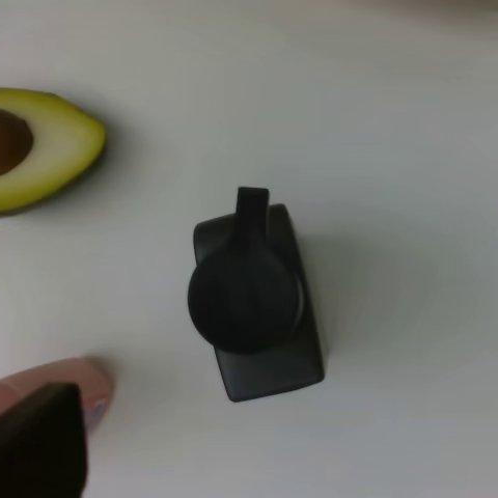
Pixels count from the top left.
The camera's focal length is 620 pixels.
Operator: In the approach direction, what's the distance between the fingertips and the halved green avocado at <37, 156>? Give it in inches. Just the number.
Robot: 7.2
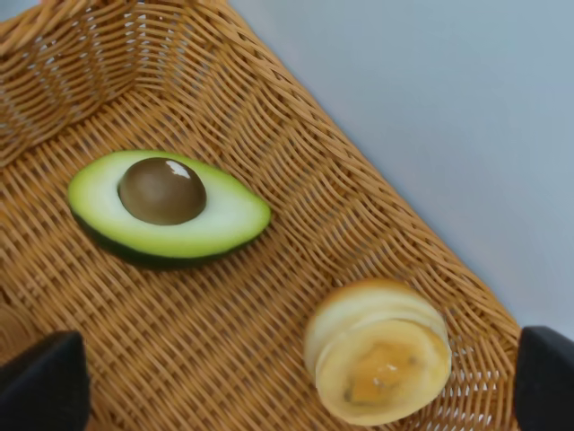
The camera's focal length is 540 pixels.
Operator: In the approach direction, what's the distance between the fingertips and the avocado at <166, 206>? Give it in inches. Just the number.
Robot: 4.6
